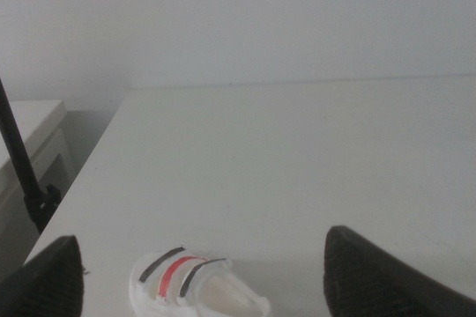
Sideways move to line up with the thin black rod, please. Answer in millimeters. Answer: Left: 210 millimeters.
how much sideways and how much vertical for the gripper to target the shoe
Answer in millimeters. Answer: Left: 4 millimeters, down: 91 millimeters.
What's the approach-axis offset to the shoe from the fingertips, in millimeters? Answer: About 101 millimeters.
How much does the wrist need to advance for the fingertips to be even with the thin black rod, in millimeters? Answer: About 317 millimeters.
